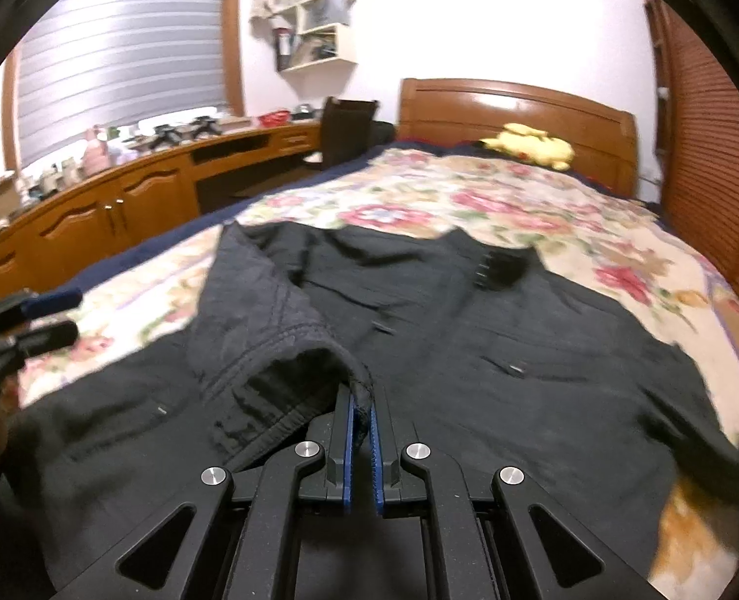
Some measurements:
Would you say the spot at pixel [440, 174] lies more than 90 cm from where the camera is? (yes/no)
Yes.

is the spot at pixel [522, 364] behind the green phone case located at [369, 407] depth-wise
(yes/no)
Not found.

Any wooden desk in view? (yes/no)
Yes.

Compute the depth of the spot at pixel [324, 270] in camera coordinates. Measure in centimeters.
41.3 cm.

